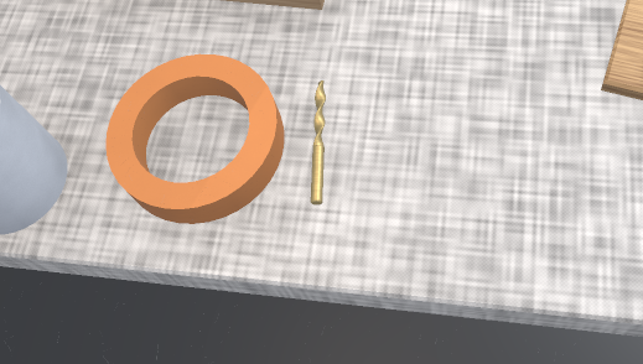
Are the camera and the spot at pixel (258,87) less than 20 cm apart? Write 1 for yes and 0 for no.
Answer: 0
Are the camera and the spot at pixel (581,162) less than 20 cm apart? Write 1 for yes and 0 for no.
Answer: 0
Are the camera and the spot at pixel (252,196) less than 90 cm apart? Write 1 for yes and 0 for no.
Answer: 1
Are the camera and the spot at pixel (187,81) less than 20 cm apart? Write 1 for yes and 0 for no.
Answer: 0
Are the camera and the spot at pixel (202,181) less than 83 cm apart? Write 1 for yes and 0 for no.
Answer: 1
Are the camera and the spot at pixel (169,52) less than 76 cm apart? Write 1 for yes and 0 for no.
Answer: 1
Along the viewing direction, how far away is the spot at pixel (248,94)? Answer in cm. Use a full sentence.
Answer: From the viewpoint of this photo, the spot at pixel (248,94) is 47.3 cm away.
